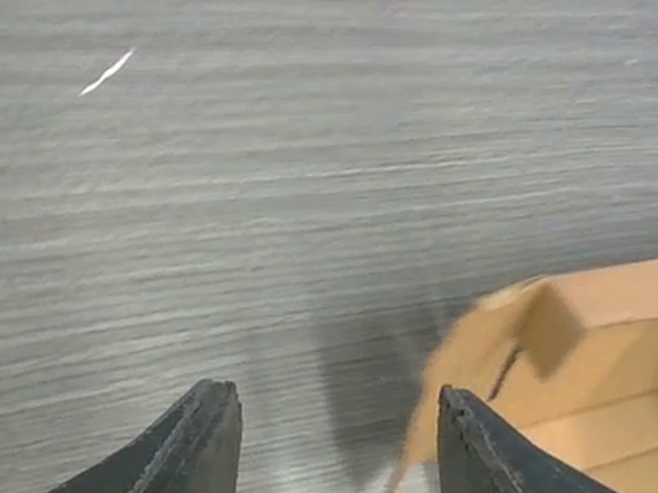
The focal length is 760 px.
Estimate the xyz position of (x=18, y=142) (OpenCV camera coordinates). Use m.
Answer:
(-0.103, -0.034, 0.258)

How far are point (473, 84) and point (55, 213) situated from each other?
0.576 ft

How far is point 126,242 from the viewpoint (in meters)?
0.260

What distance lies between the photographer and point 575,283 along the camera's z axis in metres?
0.222

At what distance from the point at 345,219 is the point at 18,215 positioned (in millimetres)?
113

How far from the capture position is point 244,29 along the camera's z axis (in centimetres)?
29.7

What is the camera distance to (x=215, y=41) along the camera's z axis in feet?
0.958

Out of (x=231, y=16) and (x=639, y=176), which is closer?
(x=231, y=16)

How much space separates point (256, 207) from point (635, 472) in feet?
0.593

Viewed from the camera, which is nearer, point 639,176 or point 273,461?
point 273,461

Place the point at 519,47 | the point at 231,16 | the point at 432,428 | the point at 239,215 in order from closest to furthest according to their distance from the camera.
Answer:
the point at 432,428 < the point at 239,215 < the point at 231,16 < the point at 519,47

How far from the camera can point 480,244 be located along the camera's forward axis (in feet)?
0.994

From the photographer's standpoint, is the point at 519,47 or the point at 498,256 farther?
the point at 519,47

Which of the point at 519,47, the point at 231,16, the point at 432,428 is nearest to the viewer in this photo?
the point at 432,428

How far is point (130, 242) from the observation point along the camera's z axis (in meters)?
0.260

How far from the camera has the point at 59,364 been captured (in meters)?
0.241

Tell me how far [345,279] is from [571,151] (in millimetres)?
123

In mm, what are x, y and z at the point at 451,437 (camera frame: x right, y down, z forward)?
(21, 32, 124)

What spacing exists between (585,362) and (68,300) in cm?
17.9

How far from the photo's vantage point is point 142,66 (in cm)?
28.0

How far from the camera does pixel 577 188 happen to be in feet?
1.070

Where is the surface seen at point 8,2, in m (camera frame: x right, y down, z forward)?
(-0.110, -0.083, 0.271)

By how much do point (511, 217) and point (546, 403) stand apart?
7.9 cm
